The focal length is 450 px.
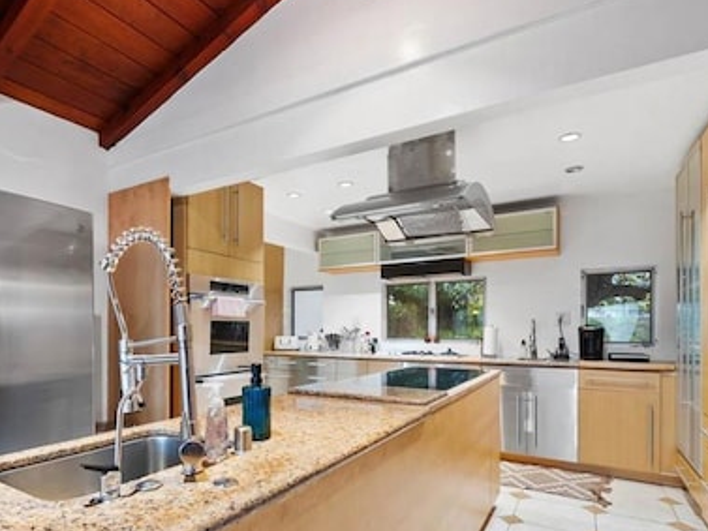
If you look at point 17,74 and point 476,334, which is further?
point 476,334

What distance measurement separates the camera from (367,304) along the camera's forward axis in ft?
18.2

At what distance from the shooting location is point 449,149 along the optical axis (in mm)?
2779

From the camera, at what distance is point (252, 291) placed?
333 cm

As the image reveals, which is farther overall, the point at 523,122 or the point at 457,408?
the point at 523,122

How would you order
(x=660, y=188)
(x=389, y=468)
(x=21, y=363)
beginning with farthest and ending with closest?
1. (x=660, y=188)
2. (x=21, y=363)
3. (x=389, y=468)

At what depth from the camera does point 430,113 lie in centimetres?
198

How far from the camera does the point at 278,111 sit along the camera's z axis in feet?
8.06

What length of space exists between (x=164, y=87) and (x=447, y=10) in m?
1.72

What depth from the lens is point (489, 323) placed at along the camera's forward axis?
15.8ft

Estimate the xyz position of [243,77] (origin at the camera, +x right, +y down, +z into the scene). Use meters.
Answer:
(-0.63, -1.02, 2.62)

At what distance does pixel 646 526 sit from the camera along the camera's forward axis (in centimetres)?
273

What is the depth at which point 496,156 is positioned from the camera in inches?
137

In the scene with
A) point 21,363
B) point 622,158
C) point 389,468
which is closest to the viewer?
point 389,468

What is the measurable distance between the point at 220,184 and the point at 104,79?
0.93m

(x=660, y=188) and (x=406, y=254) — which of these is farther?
(x=406, y=254)

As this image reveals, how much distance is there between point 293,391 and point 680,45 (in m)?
1.91

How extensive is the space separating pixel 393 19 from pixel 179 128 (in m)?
1.43

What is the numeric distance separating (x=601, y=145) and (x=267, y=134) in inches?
91.0

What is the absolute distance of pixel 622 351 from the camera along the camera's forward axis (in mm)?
4195

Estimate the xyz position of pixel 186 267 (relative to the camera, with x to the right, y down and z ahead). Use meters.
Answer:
(-1.08, 0.03, 2.83)

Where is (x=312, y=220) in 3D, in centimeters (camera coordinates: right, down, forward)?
(-51, -48, 533)

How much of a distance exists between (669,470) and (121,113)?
475 cm
